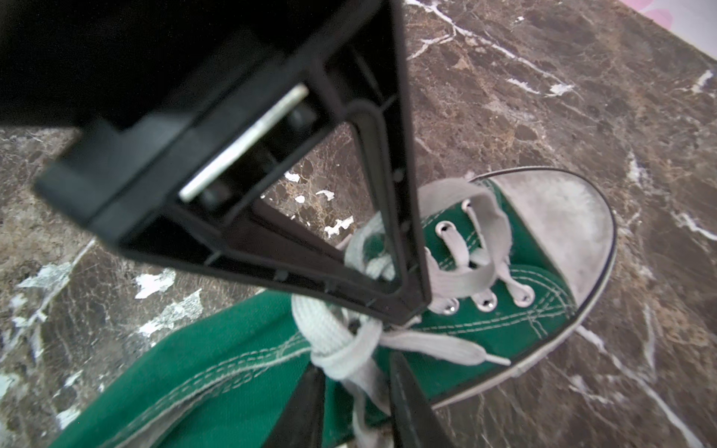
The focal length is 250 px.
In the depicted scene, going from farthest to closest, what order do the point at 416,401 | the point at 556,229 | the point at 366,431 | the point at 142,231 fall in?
the point at 556,229, the point at 366,431, the point at 416,401, the point at 142,231

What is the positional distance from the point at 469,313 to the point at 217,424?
11.1 cm

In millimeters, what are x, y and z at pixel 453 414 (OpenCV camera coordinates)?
(49, 90, 127)

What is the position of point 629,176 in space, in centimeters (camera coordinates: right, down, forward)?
(19.9, -3.4, 18.4)

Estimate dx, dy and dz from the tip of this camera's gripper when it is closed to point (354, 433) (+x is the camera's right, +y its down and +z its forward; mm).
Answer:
(0, 24, 1)

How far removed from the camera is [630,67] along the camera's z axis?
23.0cm

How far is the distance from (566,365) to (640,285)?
0.235 feet

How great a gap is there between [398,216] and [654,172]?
24.2 cm

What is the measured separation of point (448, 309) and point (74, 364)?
19.9 cm

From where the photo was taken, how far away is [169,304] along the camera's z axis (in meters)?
0.148

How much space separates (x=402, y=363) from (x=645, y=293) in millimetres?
171

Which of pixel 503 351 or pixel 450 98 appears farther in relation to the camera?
pixel 450 98

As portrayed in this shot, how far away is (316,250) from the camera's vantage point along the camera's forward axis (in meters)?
0.076

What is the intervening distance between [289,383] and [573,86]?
0.302m

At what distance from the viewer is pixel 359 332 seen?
80 mm

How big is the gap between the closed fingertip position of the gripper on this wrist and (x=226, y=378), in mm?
49

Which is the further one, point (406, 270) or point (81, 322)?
point (81, 322)

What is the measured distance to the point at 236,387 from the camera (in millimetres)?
97

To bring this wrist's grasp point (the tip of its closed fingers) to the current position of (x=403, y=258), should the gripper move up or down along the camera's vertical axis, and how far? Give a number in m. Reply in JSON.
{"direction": "up", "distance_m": 0.041}

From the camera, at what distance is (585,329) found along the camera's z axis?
14.3 cm

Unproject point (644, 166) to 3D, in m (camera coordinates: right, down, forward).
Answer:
(0.215, -0.041, 0.187)

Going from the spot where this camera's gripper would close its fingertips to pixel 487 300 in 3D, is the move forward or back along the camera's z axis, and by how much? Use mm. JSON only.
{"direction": "forward", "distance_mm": 20}

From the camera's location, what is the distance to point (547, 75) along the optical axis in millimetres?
226

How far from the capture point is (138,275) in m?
0.154

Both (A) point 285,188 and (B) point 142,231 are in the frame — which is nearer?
(B) point 142,231

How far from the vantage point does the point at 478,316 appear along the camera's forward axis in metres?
0.115

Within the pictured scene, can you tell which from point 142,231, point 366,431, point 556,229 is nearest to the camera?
point 142,231
